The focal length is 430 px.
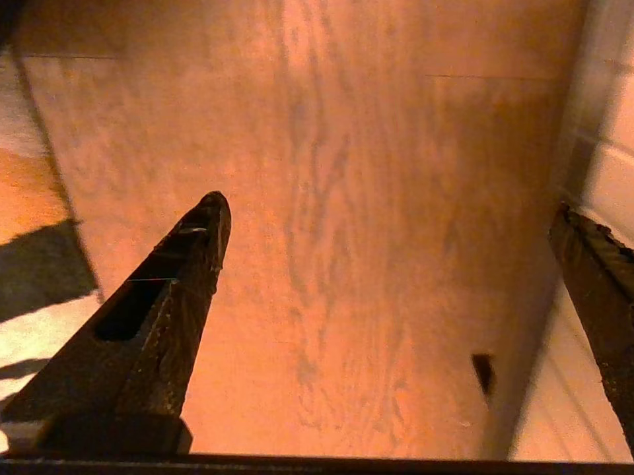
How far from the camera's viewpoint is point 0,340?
55.2 centimetres

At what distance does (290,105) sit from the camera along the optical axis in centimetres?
41.1

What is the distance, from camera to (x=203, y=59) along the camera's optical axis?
39.8cm

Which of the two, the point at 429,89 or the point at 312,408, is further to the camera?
the point at 312,408

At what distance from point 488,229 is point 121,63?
0.40m

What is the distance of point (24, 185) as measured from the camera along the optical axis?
46.4 cm

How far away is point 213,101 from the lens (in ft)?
1.36

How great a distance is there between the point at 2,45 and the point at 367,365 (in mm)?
513

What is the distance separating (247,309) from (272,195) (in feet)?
0.51

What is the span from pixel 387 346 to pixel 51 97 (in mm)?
455

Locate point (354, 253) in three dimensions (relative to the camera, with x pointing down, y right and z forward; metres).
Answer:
(0.018, 0.044, 0.483)

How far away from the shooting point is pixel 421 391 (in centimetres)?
58.3

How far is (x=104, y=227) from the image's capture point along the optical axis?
0.49 m

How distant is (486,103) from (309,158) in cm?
18.1

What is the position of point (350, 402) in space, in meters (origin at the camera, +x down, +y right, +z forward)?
(0.234, 0.048, 0.599)

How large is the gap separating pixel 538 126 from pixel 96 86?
0.43 meters

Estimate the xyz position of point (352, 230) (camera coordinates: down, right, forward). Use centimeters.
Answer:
(-0.8, 4.0, 47.0)

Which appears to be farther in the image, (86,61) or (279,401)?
(279,401)

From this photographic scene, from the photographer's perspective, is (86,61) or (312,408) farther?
(312,408)

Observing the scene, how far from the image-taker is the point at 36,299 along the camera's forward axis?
526mm

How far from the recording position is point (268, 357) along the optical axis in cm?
56.4
